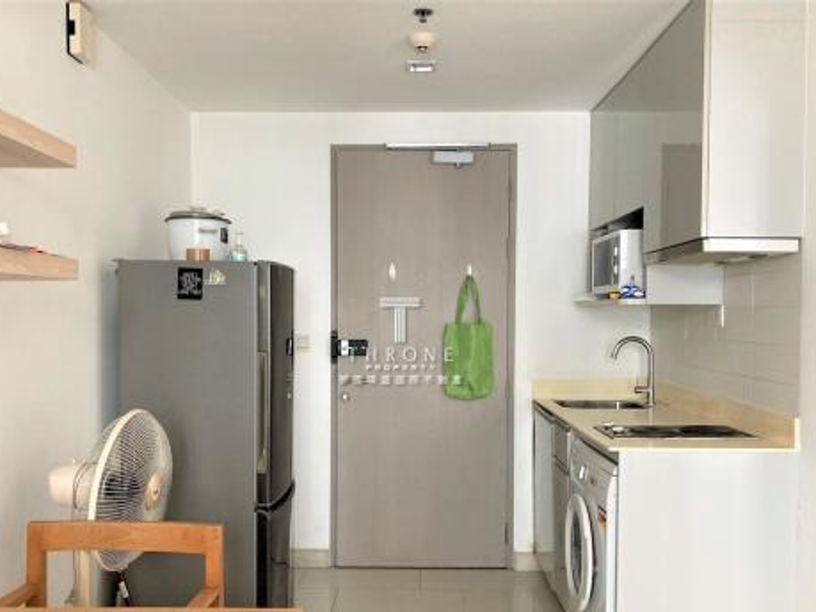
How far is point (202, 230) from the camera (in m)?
3.092
